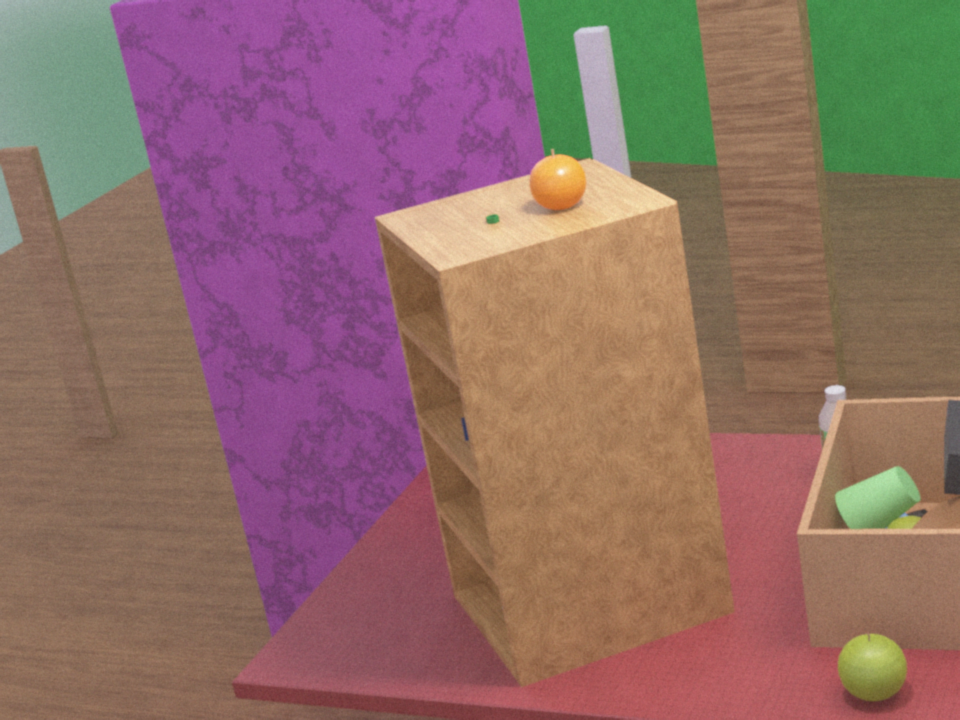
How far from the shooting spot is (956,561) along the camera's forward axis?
7.086 ft

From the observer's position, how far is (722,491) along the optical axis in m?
2.723

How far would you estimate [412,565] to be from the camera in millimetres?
2679

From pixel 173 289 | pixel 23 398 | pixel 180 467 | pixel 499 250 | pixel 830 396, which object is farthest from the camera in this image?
pixel 173 289

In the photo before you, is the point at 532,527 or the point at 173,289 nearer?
the point at 532,527

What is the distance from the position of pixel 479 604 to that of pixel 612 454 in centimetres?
38.3

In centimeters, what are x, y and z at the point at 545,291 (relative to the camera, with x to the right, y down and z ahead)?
(8.1, -8.5, 214.4)

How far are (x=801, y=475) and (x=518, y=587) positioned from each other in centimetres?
66.1

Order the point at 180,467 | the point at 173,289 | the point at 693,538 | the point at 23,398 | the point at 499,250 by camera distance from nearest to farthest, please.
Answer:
the point at 499,250
the point at 693,538
the point at 180,467
the point at 23,398
the point at 173,289

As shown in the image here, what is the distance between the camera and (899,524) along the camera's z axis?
2.369 meters

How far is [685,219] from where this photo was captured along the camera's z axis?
610.0 cm

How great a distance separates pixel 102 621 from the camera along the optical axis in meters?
4.115

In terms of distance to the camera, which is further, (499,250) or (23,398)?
(23,398)

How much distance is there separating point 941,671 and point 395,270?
885mm

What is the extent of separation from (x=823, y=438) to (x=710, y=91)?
185.9 cm

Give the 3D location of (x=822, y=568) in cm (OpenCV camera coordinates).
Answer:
(44.0, 26.8, 222.3)

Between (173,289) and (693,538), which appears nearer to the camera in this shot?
(693,538)

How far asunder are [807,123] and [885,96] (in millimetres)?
1890

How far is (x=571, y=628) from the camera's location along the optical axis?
7.572 feet

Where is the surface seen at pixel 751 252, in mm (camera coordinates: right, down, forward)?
(704, -279, 4485)

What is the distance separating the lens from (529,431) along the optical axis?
7.206 ft

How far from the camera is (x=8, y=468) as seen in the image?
5.093 m

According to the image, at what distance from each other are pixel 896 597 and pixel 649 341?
454 mm
